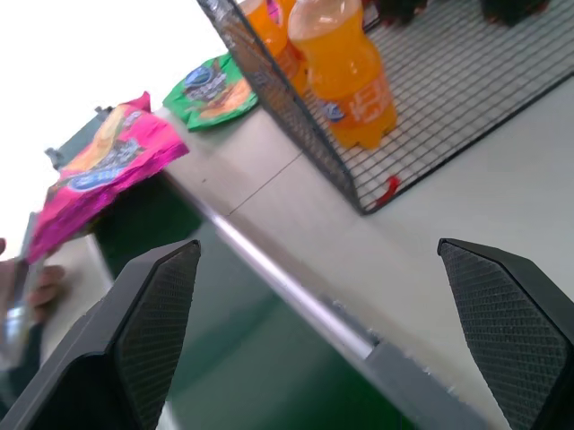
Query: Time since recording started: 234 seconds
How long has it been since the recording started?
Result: 234 seconds
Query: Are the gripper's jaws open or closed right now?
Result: The gripper is open.
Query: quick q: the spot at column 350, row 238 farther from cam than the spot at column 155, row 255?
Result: yes
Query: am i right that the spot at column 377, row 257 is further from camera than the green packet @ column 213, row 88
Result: no
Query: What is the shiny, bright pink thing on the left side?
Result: A snack packet.
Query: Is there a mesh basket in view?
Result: Yes, there is a mesh basket in view.
